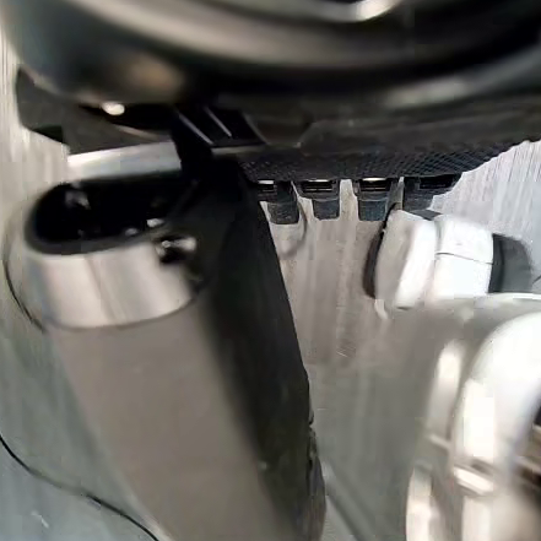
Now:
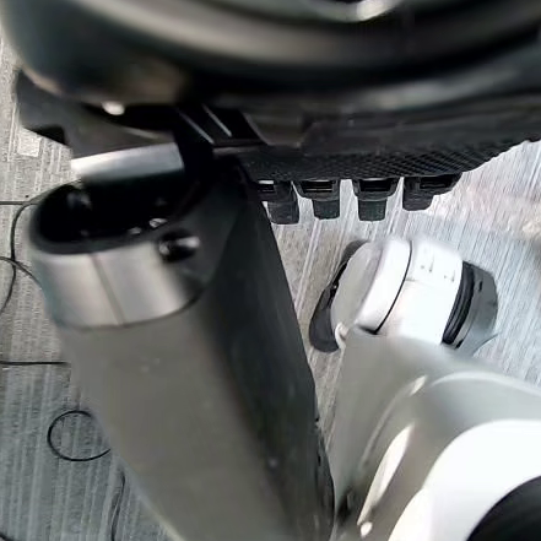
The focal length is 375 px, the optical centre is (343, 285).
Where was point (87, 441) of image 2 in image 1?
hidden
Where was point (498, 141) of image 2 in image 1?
on the gripper
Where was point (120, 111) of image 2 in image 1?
on the gripper
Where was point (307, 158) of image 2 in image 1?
on the gripper
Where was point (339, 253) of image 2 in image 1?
hidden
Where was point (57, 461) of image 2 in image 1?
hidden
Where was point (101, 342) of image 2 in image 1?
on the gripper
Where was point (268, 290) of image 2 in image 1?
on the gripper
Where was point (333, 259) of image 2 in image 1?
hidden
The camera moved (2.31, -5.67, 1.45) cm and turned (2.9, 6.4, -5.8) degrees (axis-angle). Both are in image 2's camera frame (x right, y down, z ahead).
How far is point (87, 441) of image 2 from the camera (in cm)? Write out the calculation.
In image 1: hidden, so can't triangulate
Depth by eye: about 68.6 cm
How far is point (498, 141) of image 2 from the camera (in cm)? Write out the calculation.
In image 1: it moves with the camera, so can't triangulate
Depth by eye: about 6.1 cm
